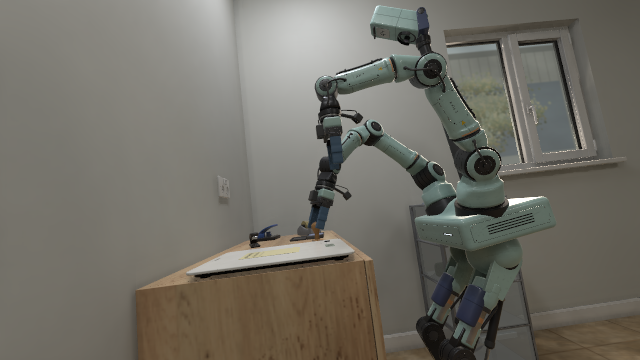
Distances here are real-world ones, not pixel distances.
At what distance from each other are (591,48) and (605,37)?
150mm

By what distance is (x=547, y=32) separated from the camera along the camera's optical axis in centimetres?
209.9

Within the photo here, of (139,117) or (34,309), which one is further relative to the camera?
(139,117)

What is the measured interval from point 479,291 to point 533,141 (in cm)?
164.4

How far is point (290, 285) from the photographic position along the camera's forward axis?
0.559 meters

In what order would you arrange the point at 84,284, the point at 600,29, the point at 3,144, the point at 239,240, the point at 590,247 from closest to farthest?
the point at 3,144 < the point at 84,284 < the point at 239,240 < the point at 590,247 < the point at 600,29

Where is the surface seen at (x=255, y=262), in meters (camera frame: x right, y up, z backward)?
(-0.139, -0.178, -0.596)

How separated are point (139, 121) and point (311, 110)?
52.92 inches

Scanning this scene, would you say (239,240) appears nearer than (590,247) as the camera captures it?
Yes

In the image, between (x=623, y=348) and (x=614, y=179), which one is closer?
(x=623, y=348)

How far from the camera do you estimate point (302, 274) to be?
0.563m

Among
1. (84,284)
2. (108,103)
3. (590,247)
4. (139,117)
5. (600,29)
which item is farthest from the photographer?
(600,29)

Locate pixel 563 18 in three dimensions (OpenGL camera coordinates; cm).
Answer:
(180.8, 119.9, -204.8)

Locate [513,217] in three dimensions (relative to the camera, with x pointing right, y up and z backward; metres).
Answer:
(0.589, -0.114, -0.839)

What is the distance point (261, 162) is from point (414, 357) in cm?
150.6

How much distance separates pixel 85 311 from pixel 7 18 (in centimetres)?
42.1

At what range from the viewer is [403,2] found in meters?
2.009

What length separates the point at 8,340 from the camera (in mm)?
318

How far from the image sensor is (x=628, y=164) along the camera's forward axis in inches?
76.05

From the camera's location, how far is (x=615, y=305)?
70.71 inches

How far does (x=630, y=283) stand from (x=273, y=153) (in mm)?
2523

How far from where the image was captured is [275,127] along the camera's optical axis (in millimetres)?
1858

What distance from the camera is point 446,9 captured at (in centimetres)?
201.7
